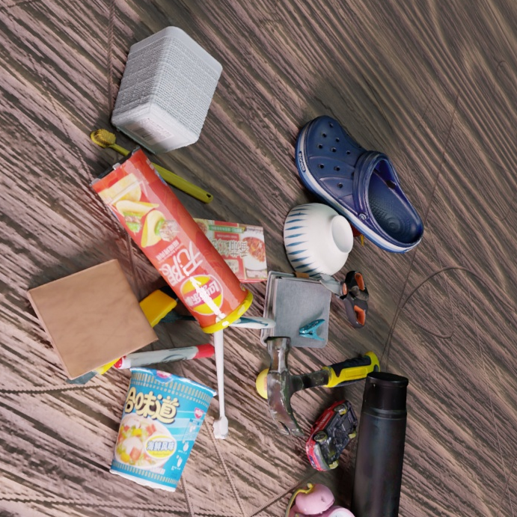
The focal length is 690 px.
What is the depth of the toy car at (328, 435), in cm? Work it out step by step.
Edges: (350, 403), (312, 466)
Actual size ≈ 10.5 cm
Size in pixels = √((350 - 312)² + (466 - 403)²) = 74 px
Depth = focal length · actual size / size in pixels = 690 · 10.5 / 74 = 97.9 cm
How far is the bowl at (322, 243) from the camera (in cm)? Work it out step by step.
Edges: (316, 203), (316, 275)
Actual size ≈ 10.7 cm
Size in pixels = 275 - 203 = 72 px
Depth = focal length · actual size / size in pixels = 690 · 10.7 / 72 = 102.5 cm
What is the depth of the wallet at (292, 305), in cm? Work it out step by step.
Edges: (301, 277), (294, 346)
Actual size ≈ 9.8 cm
Size in pixels = √((301 - 294)² + (346 - 277)²) = 69 px
Depth = focal length · actual size / size in pixels = 690 · 9.8 / 69 = 98.0 cm
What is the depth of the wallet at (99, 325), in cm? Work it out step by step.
Edges: (71, 274), (114, 359)
Actual size ≈ 9.8 cm
Size in pixels = √((114 - 71)² + (359 - 274)²) = 95 px
Depth = focal length · actual size / size in pixels = 690 · 9.8 / 95 = 71.2 cm
